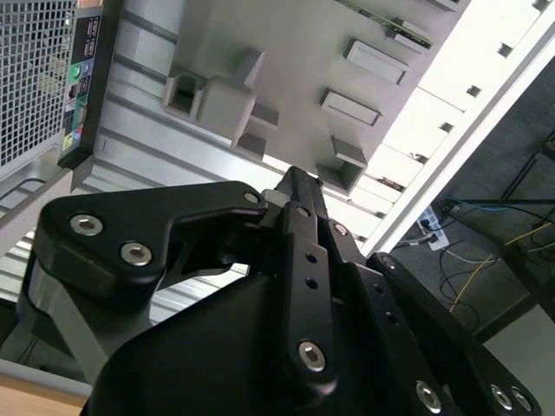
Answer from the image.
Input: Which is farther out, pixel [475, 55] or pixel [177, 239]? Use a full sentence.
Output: Ranking pixel [475, 55] and pixel [177, 239] by depth, the farther comes out as pixel [475, 55].
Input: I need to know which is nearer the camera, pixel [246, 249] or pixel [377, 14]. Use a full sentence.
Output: Between pixel [246, 249] and pixel [377, 14], the lens is nearest to pixel [246, 249].
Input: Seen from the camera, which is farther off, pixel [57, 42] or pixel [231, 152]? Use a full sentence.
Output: Of pixel [57, 42] and pixel [231, 152], the camera is farther from pixel [231, 152].
